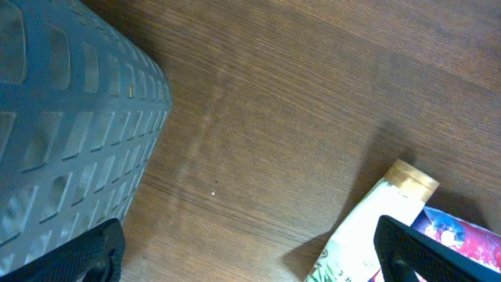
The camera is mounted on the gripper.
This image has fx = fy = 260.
[request] If the end effector travels 6 centimetres straight along where it's pointed, does it stop short of the tube at column 397, row 197? Return a boolean.
[reply] True
[request] tcp to the grey basket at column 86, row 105 along the approach axis, how far
Roughly is fine. Reply in plain English.
[reply] That'd be 5 centimetres.
[request] Which way, and how far, should the hand shift sideways to be centered on the tube at column 397, row 197? Roughly is fine. Reply in plain English.
[reply] 16 centimetres right or so.
[request] How should I move — left/right, up/down — so the gripper aims at the grey basket? Roughly is fine. Reply in plain English.
[reply] Move 8 centimetres left and 3 centimetres up.
